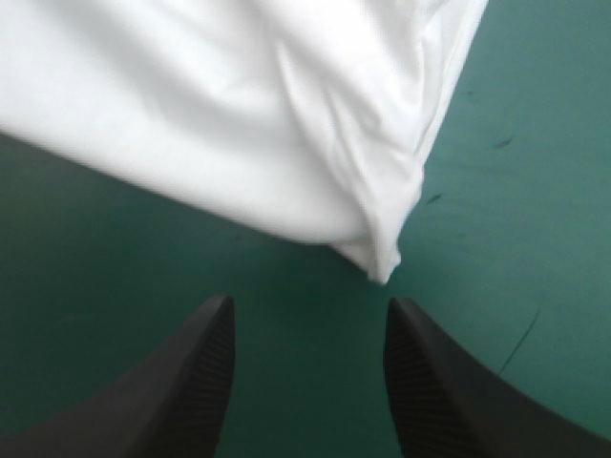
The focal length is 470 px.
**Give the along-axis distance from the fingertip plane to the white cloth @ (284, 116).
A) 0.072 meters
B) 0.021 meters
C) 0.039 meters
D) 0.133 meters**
A)

